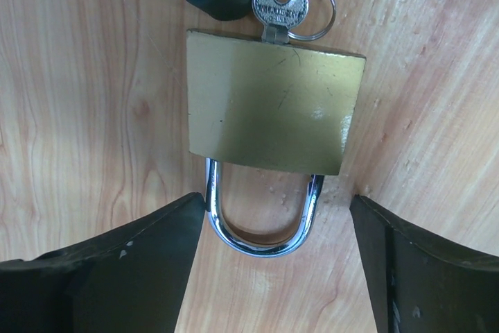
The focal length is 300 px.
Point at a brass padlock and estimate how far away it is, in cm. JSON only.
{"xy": [272, 91], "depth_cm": 11.4}
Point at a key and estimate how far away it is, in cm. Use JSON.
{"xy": [280, 15], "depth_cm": 10.8}
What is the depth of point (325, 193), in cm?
15.0
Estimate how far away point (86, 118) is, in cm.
14.1
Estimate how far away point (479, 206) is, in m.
0.148
